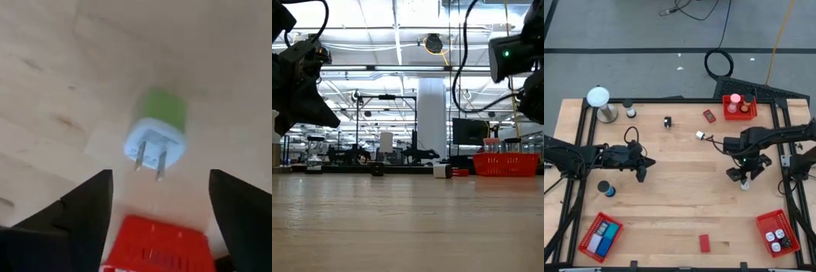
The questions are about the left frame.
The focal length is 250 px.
Say how far the tool tip is from the green plug adapter at [157, 136]. Reply in plain English.
Answer: Distance is 2.9 cm.
